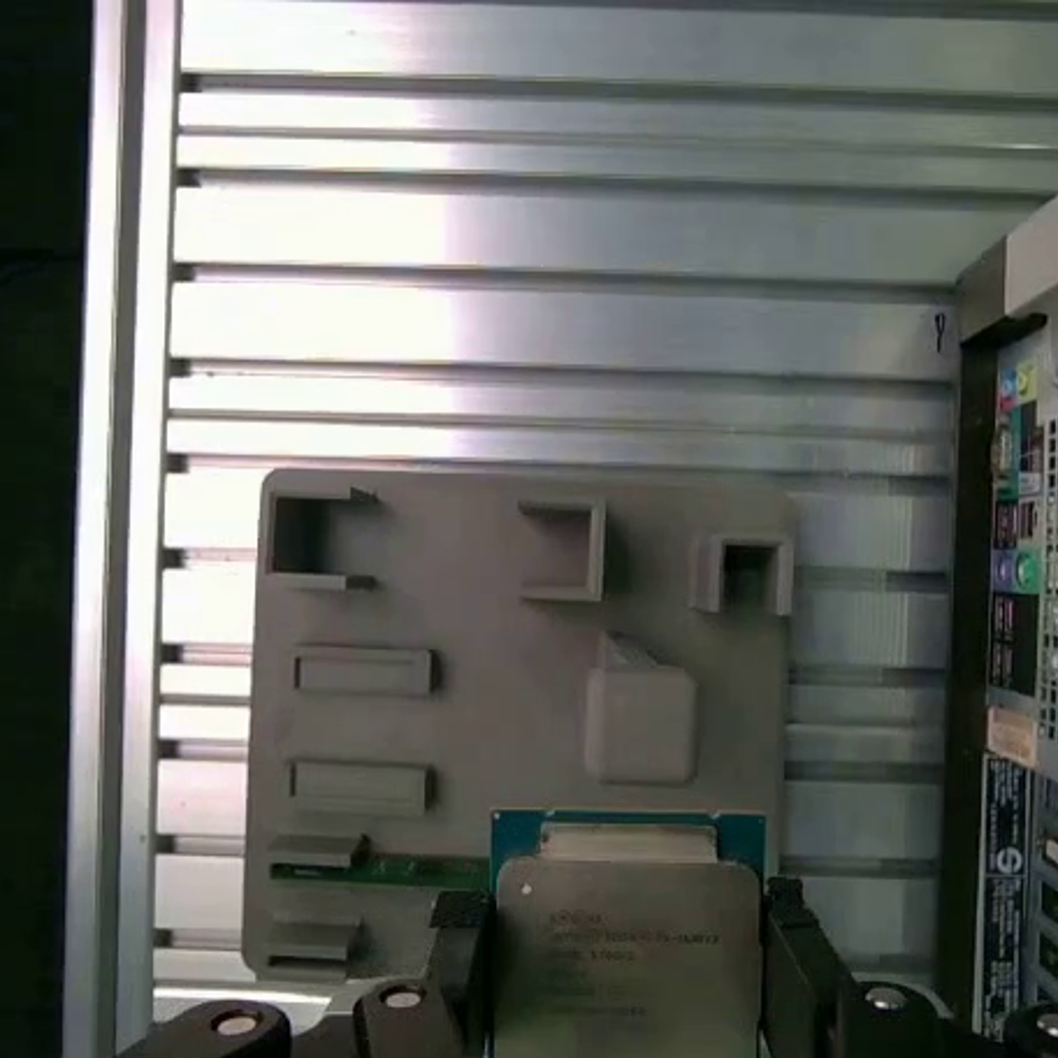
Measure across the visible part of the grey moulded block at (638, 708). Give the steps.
Actual size ≈ 2.8 cm
Edge pixels: (585, 708), (694, 708)
Size in the image = 694 − 585 = 109 px
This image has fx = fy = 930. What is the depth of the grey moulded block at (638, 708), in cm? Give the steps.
Depth = focal length × actual size / size in the image = 930 × 2.8 / 109 = 23.9 cm
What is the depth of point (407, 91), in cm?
38.2
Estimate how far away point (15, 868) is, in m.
1.222
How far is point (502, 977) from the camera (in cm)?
14.8
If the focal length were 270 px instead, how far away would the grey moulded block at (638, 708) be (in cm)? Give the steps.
Depth = focal length × actual size / size in the image = 270 × 2.8 / 109 = 6.9 cm
